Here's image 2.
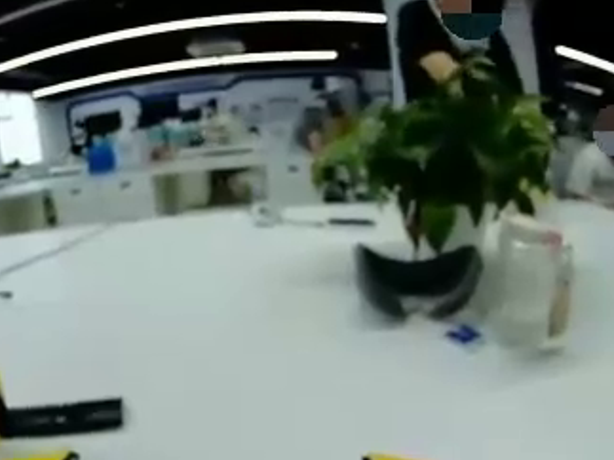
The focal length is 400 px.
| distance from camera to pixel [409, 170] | 544 millimetres |
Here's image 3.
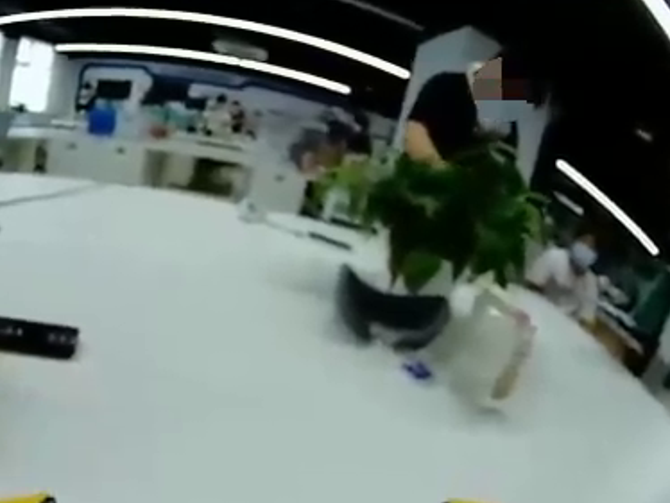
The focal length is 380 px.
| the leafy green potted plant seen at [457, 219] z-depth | 522 millimetres |
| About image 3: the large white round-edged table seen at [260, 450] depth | 273 millimetres |
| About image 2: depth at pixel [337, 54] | 4523 millimetres |
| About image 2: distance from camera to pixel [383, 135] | 586 millimetres |
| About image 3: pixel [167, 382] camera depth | 310 millimetres |
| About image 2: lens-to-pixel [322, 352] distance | 439 millimetres |
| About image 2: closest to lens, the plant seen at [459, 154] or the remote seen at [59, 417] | the remote |
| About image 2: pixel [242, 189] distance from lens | 3490 millimetres |
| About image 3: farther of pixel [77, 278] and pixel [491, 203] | pixel [491, 203] |
